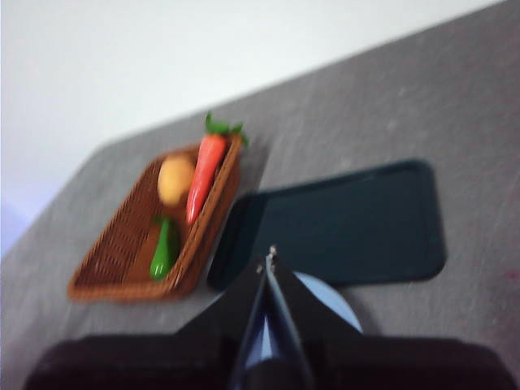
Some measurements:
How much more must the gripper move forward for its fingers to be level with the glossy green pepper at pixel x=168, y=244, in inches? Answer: About 12.7 in.
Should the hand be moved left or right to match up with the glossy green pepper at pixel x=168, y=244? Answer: My answer: left.
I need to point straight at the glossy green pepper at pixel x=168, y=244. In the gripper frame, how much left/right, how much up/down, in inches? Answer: The gripper should go 5.1 in to the left and 6.5 in down.
